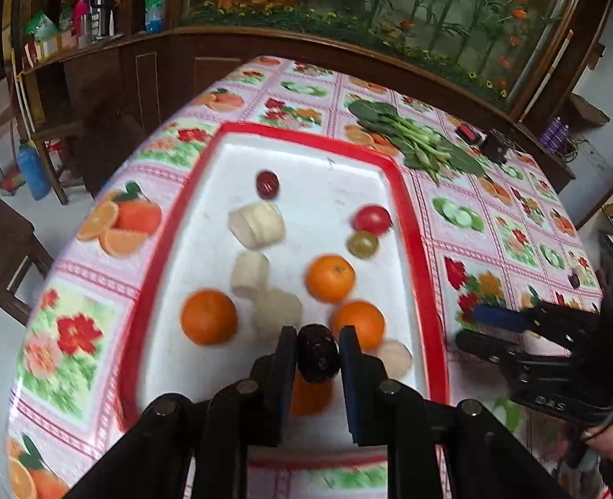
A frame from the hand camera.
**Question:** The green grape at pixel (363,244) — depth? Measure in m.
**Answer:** 0.220 m

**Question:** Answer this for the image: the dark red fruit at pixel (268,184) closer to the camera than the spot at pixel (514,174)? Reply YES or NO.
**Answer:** YES

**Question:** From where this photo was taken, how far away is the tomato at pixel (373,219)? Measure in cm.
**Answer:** 22.9 cm

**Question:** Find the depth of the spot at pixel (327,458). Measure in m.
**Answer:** 0.131 m

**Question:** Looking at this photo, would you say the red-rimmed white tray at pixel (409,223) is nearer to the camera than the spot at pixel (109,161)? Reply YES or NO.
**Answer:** YES

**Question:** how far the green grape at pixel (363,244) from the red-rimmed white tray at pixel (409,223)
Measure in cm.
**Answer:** 5.8 cm

